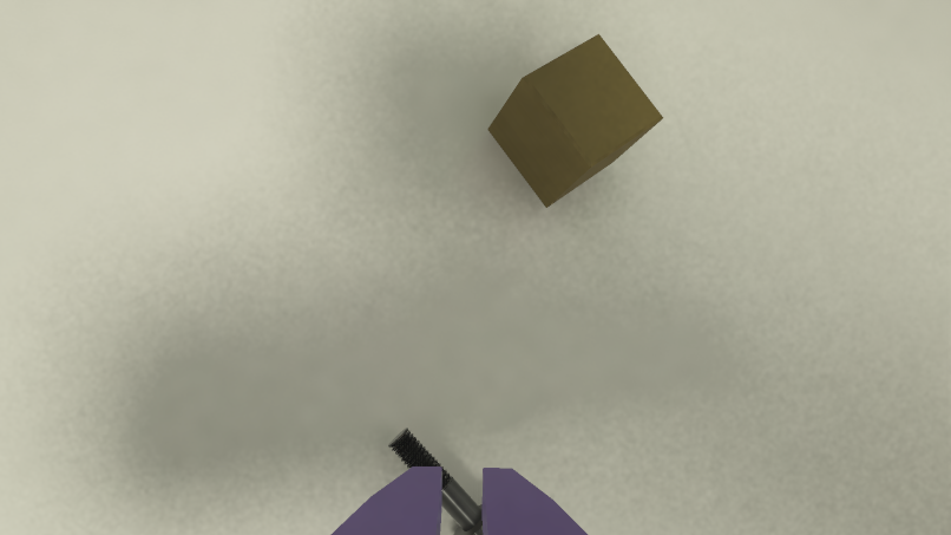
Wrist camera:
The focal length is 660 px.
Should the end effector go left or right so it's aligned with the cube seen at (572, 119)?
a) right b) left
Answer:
a)
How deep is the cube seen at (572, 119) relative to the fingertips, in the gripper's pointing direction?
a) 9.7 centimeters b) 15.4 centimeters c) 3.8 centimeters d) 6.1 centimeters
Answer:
c)
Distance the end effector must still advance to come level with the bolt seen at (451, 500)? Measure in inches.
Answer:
0.5 inches
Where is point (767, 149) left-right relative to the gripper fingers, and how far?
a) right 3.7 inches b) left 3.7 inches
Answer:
a)
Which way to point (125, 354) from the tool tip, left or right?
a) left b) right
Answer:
a)
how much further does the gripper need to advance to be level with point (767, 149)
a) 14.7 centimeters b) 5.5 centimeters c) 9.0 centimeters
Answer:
c)
